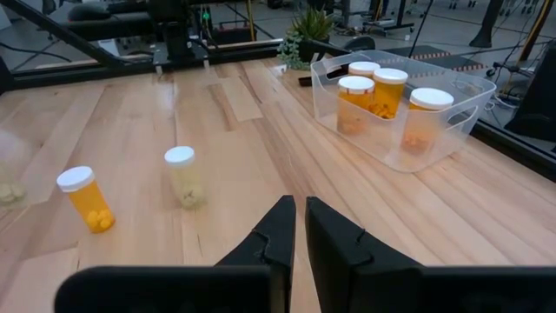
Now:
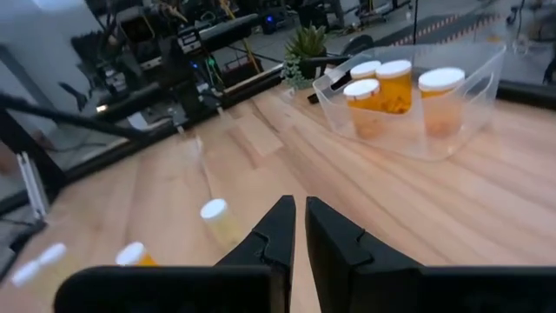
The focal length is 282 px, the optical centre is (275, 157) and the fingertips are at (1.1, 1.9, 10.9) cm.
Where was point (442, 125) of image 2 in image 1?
[418, 141]
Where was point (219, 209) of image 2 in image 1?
[185, 158]
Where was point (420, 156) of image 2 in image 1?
[390, 164]
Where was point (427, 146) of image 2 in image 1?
[399, 157]
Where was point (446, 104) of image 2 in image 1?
[428, 123]
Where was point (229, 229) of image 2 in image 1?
[190, 181]
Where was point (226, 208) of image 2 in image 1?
[192, 158]
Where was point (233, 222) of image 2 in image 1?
[195, 175]
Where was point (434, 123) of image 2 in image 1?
[412, 138]
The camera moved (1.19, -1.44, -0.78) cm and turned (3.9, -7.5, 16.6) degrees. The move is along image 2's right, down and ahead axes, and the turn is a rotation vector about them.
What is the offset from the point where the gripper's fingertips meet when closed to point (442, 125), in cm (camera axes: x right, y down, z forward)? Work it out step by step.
Same point in image 1: (418, 141)
Lens distortion: small, but there's too little parallax to triangulate reliably
Depth by eye ~ 29.7 cm
Right of the camera ~ 17.8 cm
Down from the camera ~ -3.4 cm
From the fingertips = (right, down, depth) - fingertips = (17.8, -3.4, 29.7) - (1.1, 1.9, 10.9) = (16.7, -5.3, 18.8) cm
Is that point where the fingertips would close? no
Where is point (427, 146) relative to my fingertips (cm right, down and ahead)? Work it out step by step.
Same point in image 1: (399, 157)
Lens distortion: small
Without the rotation = (399, 157) rotated by (-3.9, 7.5, -16.6) degrees = (442, 133)
Shift in x = 442 - 427 = 15 px
Pixels from centre = 442 - 275 = 167 px
Depth = (focal length * move right - pixels from centre * move ahead) / shift = (282 * 1.19 - 167 * (-0.78)) / 15 = (335.58 - (-130.26)) / 15 = 465.84 / 15 = 31.1 cm
Right of the camera ~ 16.9 cm
Down from the camera ~ -1.3 cm
From the fingertips = (right, down, depth) - fingertips = (16.9, -1.3, 31.1) - (1.1, 1.9, 10.9) = (15.8, -3.2, 20.2) cm
Is that point where the fingertips would close? no
